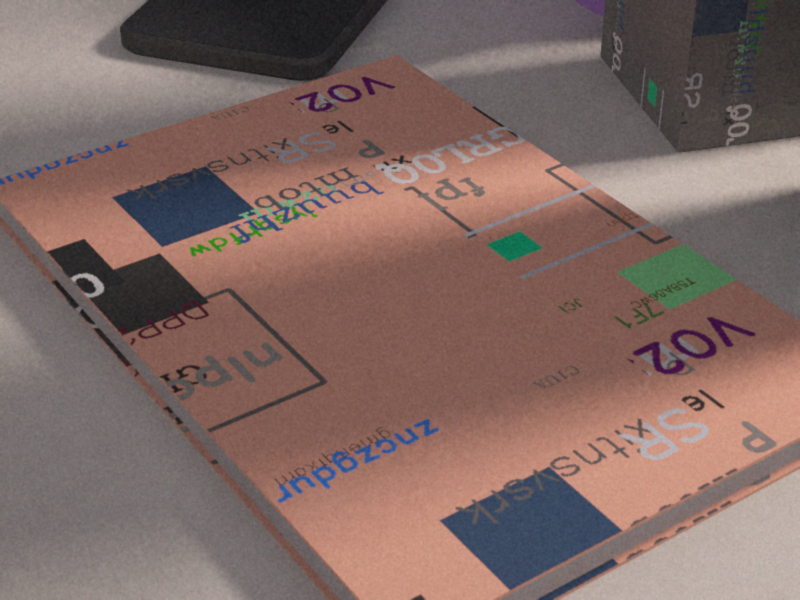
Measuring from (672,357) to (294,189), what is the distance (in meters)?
0.123

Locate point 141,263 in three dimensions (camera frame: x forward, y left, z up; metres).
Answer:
(0.403, 0.068, 0.010)

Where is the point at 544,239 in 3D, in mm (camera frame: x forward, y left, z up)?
(413, -39, 16)

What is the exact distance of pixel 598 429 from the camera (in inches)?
13.73

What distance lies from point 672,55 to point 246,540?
0.215 metres

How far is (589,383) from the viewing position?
0.362 m

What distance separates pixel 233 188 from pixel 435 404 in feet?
0.363

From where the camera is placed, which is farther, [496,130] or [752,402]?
[496,130]

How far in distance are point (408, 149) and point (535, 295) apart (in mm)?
81

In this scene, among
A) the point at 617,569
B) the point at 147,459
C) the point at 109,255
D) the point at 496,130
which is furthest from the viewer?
the point at 496,130

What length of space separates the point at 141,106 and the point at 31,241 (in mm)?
89

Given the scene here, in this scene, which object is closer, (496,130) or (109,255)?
(109,255)

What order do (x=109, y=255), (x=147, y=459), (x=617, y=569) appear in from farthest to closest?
(x=109, y=255) → (x=147, y=459) → (x=617, y=569)

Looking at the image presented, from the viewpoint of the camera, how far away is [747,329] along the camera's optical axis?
380mm

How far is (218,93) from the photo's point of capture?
50.3 cm

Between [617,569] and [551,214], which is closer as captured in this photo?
[617,569]

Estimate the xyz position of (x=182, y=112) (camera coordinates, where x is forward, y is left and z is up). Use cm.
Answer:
(49.2, 7.0, 6.0)

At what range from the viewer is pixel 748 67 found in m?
0.459

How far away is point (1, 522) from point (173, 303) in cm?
7.6

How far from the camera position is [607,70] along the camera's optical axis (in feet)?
1.695

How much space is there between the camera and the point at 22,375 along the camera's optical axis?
1.253ft

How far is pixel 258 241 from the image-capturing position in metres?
0.412

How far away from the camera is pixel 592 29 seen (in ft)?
1.779
